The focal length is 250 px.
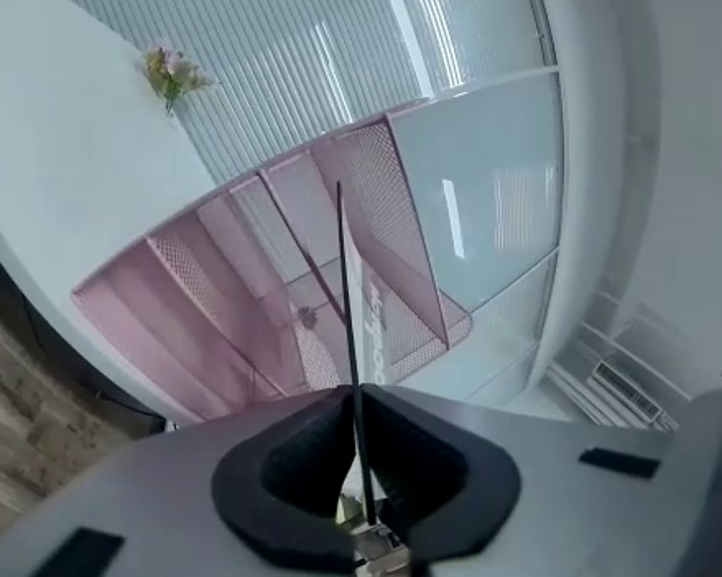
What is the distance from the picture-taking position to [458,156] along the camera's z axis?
80.5cm

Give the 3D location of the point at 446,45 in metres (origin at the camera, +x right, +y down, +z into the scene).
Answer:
(0.298, -0.795, 0.572)

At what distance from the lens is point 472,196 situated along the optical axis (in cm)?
91.9

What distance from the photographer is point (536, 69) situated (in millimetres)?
694

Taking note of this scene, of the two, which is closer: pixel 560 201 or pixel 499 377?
pixel 560 201

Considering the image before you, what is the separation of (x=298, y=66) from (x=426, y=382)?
1.679 m

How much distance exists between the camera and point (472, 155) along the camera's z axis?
82.1cm

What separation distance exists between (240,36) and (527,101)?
3.621 feet

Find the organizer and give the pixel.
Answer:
[203, 313]

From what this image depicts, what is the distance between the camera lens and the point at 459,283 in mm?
1151

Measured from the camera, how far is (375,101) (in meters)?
0.617

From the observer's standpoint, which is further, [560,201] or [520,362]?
[520,362]

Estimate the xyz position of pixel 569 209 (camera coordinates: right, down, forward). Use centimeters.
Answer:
(124.3, -42.9, 117.8)

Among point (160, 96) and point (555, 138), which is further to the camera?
point (555, 138)

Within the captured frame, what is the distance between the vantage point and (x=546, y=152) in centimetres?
93.7

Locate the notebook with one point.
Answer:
(346, 276)

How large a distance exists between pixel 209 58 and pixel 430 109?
0.679 metres

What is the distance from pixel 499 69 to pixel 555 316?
1.844 metres

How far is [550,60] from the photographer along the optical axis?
68.3 cm
